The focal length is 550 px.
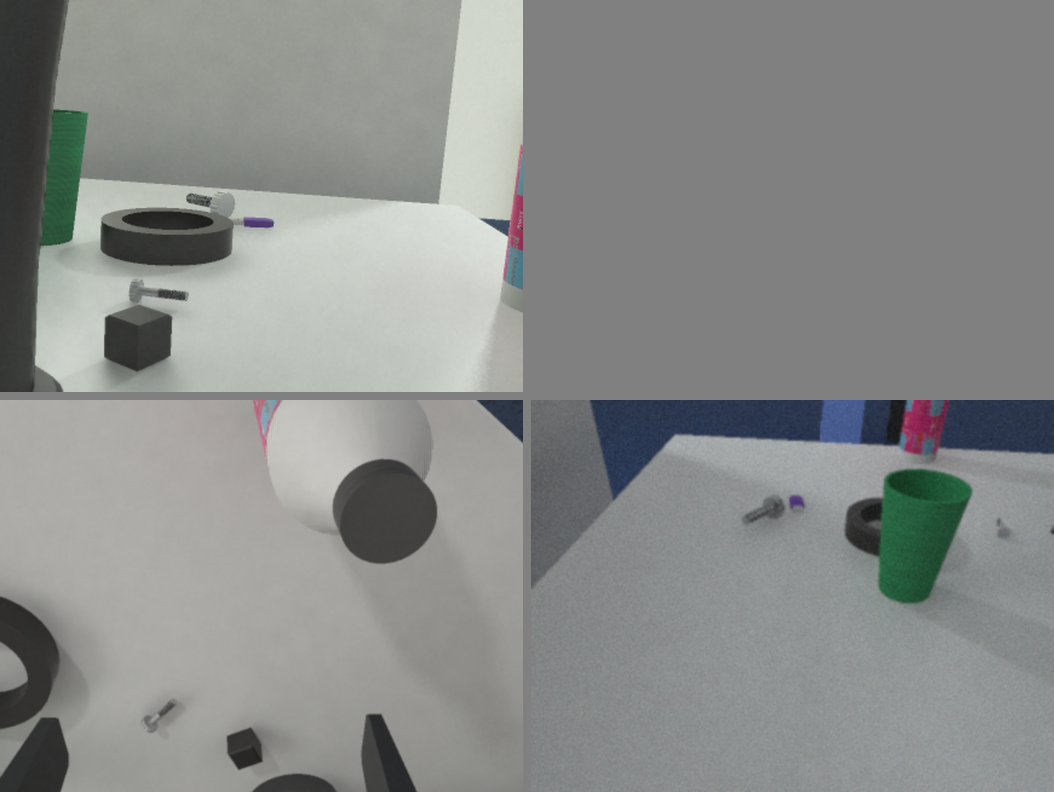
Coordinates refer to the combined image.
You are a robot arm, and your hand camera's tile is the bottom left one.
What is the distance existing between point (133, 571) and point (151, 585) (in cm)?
1.6

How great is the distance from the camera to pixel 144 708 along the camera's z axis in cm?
44.7

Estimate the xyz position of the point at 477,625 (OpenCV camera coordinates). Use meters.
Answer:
(0.166, 0.022, 0.425)

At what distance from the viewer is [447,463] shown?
13.95 inches

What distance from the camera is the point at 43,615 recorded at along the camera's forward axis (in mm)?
393

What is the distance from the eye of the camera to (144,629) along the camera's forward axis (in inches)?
15.97

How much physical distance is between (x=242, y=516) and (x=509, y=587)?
0.672ft

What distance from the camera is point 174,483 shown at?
0.35 meters

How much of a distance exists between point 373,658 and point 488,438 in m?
0.18

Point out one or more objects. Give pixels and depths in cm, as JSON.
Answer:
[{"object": "bottle", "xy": [348, 453], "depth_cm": 18.3}, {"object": "bolt", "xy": [152, 721], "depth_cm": 44.1}, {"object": "cube", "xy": [244, 748], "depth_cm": 44.8}]

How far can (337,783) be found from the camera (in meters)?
0.51

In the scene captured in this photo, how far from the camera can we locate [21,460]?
1.097 feet

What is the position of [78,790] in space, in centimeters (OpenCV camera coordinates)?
(-16.4, 17.4, 49.3)

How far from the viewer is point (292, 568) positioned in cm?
38.7

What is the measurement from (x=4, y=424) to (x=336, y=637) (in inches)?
10.39
